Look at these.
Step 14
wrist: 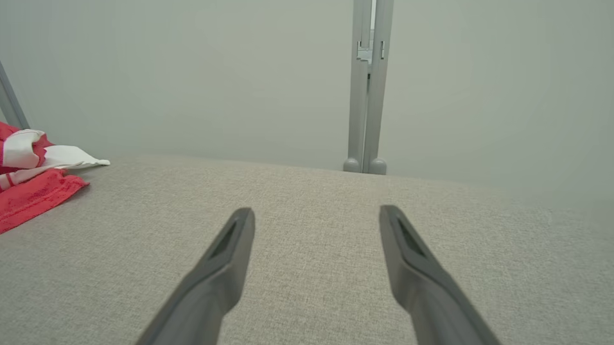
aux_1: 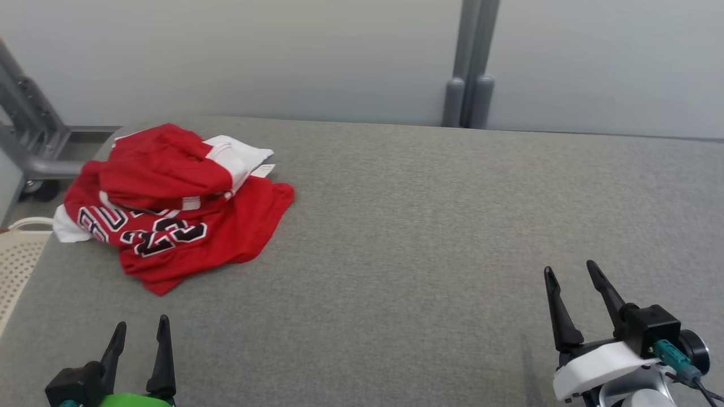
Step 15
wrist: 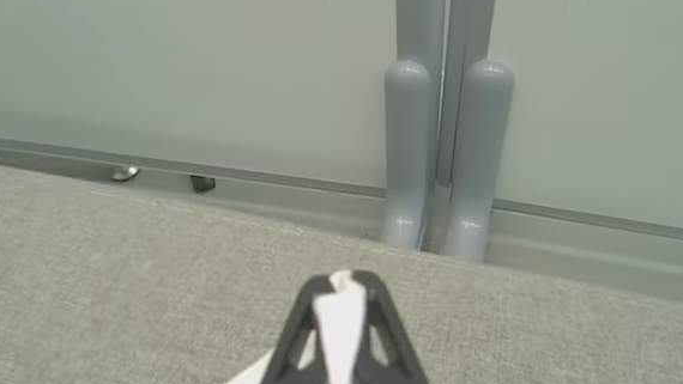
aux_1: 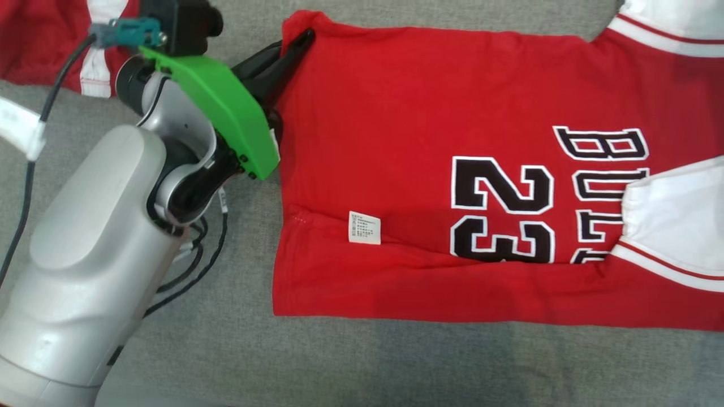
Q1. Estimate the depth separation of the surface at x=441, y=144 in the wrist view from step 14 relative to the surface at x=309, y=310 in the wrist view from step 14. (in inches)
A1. 19.5in

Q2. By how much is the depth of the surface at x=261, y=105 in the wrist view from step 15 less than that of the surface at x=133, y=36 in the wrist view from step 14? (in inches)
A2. 6.9in

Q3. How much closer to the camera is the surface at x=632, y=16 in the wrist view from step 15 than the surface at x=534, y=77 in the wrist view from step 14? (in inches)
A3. 7.8in

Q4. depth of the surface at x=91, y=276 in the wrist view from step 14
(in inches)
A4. 10.3in

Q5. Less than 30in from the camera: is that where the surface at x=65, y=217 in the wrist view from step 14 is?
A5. yes

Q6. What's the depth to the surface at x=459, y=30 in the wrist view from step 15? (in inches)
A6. 18.6in

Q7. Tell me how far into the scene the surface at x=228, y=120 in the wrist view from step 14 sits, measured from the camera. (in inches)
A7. 31.3in

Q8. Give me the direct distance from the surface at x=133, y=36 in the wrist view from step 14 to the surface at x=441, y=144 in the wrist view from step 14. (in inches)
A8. 29.8in

